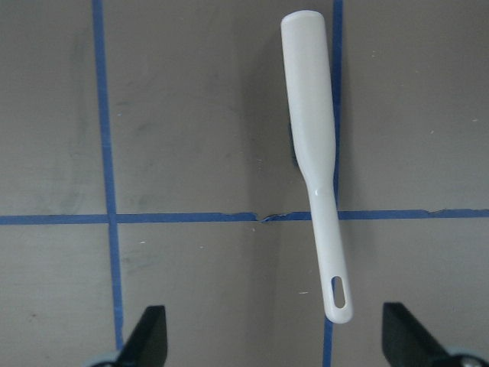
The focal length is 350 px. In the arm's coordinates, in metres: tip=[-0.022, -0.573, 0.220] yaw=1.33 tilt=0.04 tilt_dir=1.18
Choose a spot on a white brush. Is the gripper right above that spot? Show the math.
White brush: at (308, 78)
Spot straight below the gripper: (248, 216)
Offset right in the picture ~ 0.051 m
Offset up in the picture ~ 0.134 m
Picture right, in the arm's axes = (cos(yaw), sin(yaw)) = (cos(1.33), sin(1.33)) = (0.238, 0.971)
Picture up, in the arm's axes = (-sin(yaw), cos(yaw)) = (-0.971, 0.238)
Move = offset right * picture right + offset up * picture up = 0.051 * (0.238, 0.971) + 0.134 * (-0.971, 0.238) = (-0.118, 0.081) m
Goal = tip + move = (-0.022, -0.573) + (-0.118, 0.081) = (-0.140, -0.492) m
Distance to move = sqrt((-0.118)**2 + 0.081**2) = 0.143 m
Lined up (within 0.02 m)? 0.143 >= 0.02, so no
